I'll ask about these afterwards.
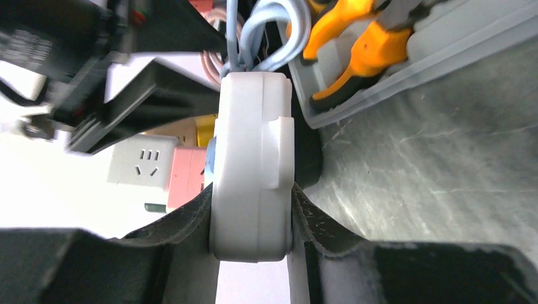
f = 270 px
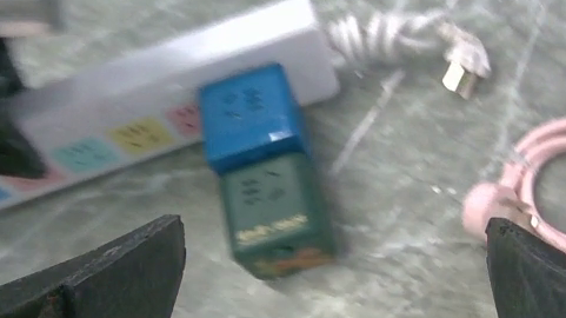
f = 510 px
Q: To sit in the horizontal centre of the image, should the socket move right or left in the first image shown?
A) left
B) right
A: B) right
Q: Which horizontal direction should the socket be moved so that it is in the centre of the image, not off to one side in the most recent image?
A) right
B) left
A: A) right
